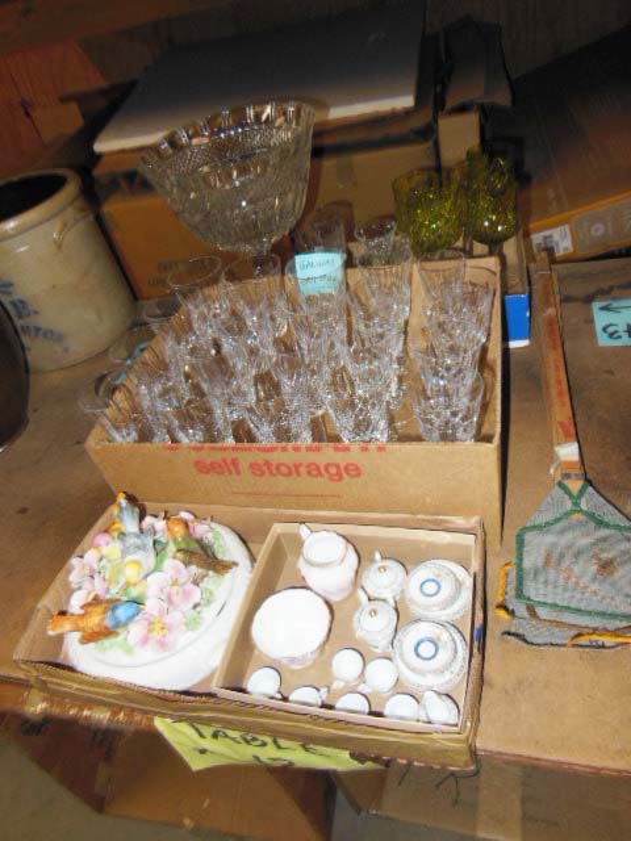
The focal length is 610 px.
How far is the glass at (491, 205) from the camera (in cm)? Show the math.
Edges: (490, 152), (492, 250)
Physical span ~ 15.5 cm
Span in the image = sqrt((492 - 490)**2 + (250 - 152)**2) = 98 px
Distance = focal length * physical span / span in the image = 610 * 15.5 / 98 = 96.5 cm
